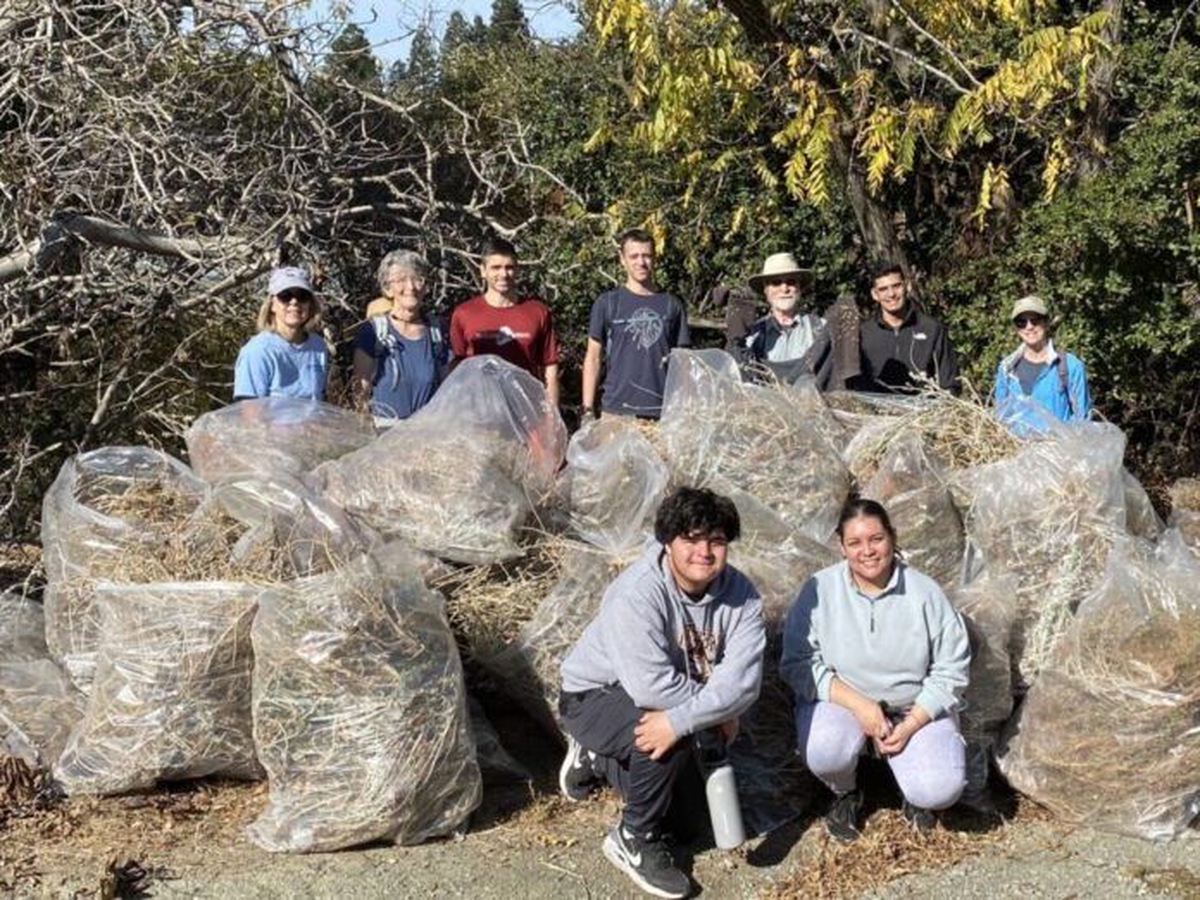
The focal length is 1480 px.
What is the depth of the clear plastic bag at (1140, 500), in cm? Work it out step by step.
Opposite edges: (1122, 469), (1159, 536)
Physical size ~ 26.5 cm
Size in the image = sqrt((1159 - 1122)**2 + (536 - 469)**2) = 77 px
Distance = focal length * physical size / size in the image = 1480 * 26.5 / 77 = 509.4 cm
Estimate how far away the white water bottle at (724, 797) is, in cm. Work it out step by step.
Opposite edges: (711, 729), (730, 850)
Physical size ~ 34.1 cm
Size in the image = sqrt((730 - 711)**2 + (850 - 729)**2) = 122 px
Distance = focal length * physical size / size in the image = 1480 * 34.1 / 122 = 413.7 cm
